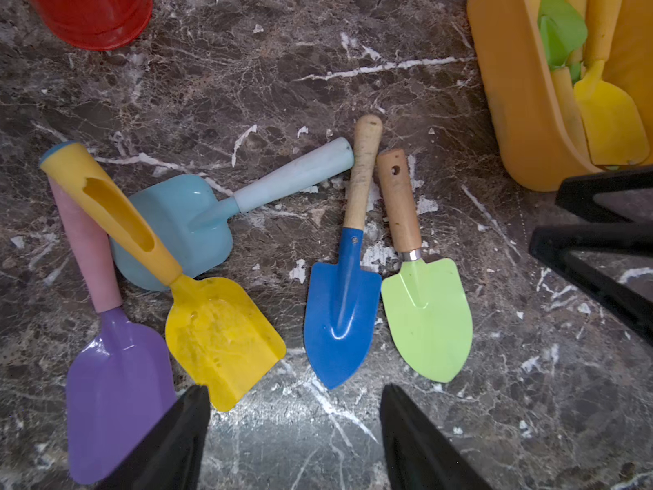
How far from the camera would you say the spot at pixel (53, 140) is? I need it in cm. Just the number. 19.5
How much extra depth does the spot at pixel (60, 313) have over the spot at pixel (442, 459)? I need it in cm. Just the number. 11.5
Say the depth of the spot at pixel (393, 34). I need it in cm. Just the number. 28.7
Looking at this photo, what's the depth of the spot at pixel (201, 209)? I need it in cm. Just the number. 21.0
How much distance lies between the spot at pixel (442, 459) and the spot at pixel (60, 313), point to point? I need it in cm. Just the number. 25.5
What is the distance between the camera and the spot at pixel (555, 126)? I need it in cm. Just the number. 23.2
